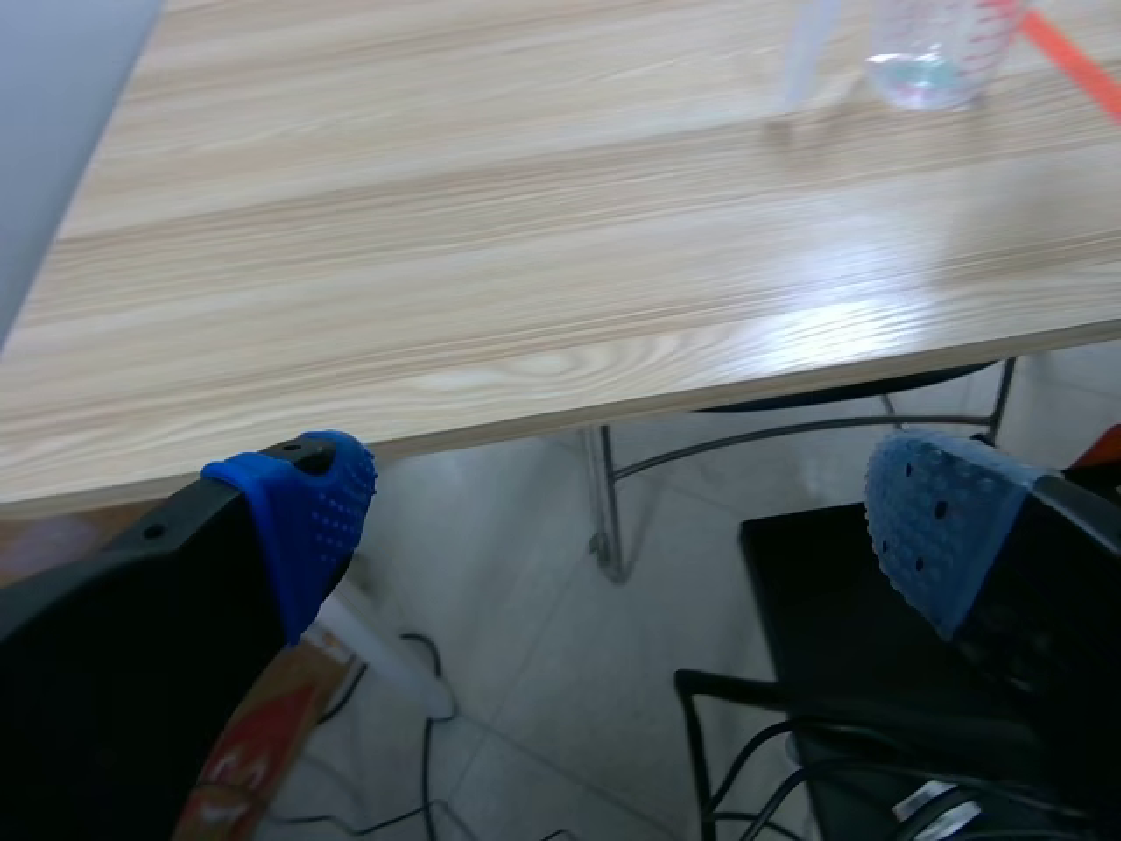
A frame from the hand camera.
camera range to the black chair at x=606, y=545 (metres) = 1.007
